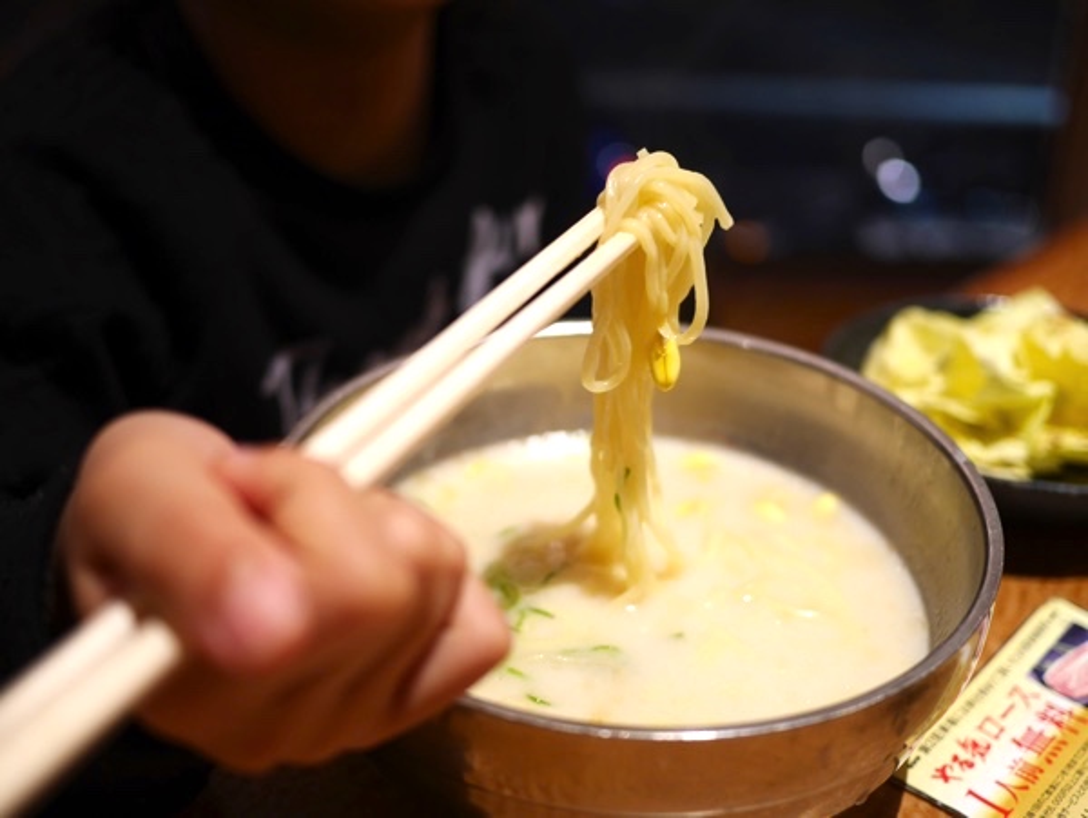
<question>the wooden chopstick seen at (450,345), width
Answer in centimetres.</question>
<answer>~0.7 centimetres.</answer>
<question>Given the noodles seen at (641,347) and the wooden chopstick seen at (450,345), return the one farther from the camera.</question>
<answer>The noodles.</answer>
